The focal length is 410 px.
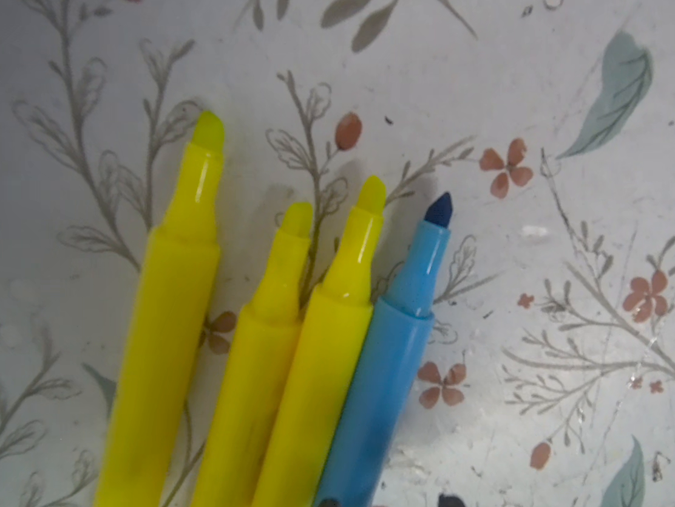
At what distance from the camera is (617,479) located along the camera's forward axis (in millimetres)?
97

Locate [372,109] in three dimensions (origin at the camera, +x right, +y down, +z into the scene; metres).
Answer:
(0.008, -0.029, 0.091)

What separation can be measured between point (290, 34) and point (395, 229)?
0.04 m

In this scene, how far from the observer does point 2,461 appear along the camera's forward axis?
12.0cm

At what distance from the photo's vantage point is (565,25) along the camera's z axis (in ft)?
0.27

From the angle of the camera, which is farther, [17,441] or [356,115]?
[17,441]

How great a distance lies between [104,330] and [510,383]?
0.332 ft

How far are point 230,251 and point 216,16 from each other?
0.05 m

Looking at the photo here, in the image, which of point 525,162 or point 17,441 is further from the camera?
point 17,441

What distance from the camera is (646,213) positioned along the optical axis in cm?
8.6

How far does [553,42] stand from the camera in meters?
0.08

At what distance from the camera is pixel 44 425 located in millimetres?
116

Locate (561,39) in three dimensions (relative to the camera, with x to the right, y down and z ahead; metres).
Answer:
(0.048, -0.042, 0.083)

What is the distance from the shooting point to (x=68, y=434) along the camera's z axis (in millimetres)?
116

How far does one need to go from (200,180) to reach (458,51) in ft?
0.20

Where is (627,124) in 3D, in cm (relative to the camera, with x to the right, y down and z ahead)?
(6.5, -2.7, 8.4)

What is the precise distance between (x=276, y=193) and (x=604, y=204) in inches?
2.97

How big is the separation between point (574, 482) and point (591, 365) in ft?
0.11

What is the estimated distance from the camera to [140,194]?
0.10m

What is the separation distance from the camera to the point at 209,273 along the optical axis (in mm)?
98
